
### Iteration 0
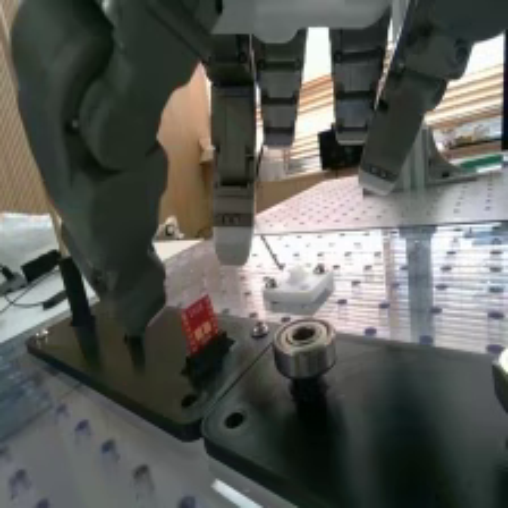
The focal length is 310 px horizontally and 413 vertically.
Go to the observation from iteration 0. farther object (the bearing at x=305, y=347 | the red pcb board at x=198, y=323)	The red pcb board.
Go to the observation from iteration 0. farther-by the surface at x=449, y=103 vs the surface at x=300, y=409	81 inches.

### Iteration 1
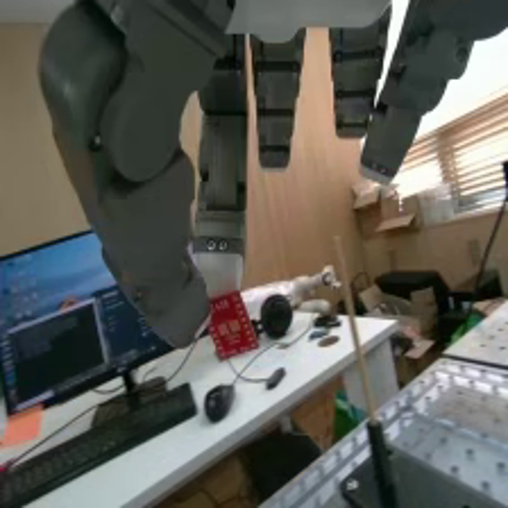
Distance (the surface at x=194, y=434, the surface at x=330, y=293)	110 inches.
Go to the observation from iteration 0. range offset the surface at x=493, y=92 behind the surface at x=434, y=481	76 inches.
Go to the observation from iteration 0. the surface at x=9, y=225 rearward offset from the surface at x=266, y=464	29 inches.
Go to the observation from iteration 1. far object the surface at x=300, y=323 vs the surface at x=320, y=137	The surface at x=320, y=137.
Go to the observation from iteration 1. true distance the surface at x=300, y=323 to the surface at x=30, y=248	32 inches.
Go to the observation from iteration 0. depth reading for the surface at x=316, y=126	113 inches.
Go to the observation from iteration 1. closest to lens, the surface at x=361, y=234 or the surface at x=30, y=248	The surface at x=30, y=248.
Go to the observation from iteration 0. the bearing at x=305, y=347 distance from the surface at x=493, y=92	101 inches.
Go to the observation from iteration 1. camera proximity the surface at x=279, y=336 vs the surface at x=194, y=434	The surface at x=194, y=434.
